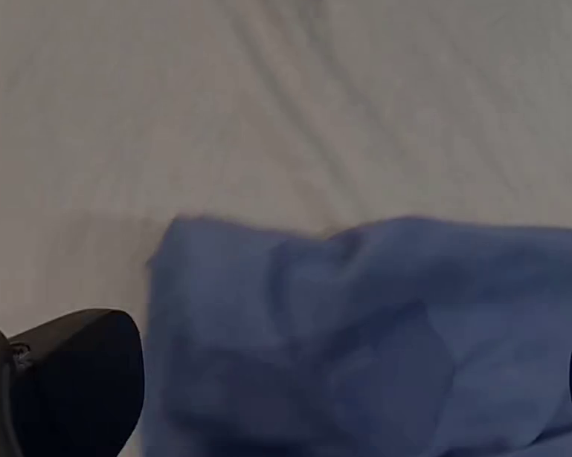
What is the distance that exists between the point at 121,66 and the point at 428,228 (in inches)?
5.91

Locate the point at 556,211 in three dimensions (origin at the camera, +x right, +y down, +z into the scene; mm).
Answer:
(148, -2, 203)

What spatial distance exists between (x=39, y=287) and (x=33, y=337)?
7.2 centimetres

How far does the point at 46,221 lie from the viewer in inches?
5.63

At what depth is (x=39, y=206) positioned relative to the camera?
0.471 ft

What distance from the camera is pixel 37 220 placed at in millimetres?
142

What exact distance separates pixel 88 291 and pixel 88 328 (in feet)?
0.216

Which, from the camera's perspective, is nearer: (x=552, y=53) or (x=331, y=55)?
(x=331, y=55)

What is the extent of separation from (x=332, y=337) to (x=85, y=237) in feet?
0.308

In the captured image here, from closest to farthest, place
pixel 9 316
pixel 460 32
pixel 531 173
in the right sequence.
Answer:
pixel 9 316 < pixel 531 173 < pixel 460 32

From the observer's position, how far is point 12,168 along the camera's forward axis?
144 mm

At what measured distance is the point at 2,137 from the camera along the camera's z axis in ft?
0.481

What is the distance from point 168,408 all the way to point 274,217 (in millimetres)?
81

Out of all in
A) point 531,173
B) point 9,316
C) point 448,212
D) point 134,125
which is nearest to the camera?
point 9,316

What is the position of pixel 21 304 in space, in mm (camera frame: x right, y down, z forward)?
(-92, 31, 132)

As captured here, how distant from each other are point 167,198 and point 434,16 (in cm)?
20.0

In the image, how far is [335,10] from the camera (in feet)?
0.700

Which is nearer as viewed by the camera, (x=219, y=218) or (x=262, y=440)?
(x=262, y=440)

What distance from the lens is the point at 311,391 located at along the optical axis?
0.146m

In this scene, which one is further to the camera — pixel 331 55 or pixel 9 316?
pixel 331 55

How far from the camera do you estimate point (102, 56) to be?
170 mm

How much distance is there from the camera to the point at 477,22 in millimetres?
244

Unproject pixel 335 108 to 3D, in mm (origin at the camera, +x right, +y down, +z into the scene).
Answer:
(23, -56, 190)
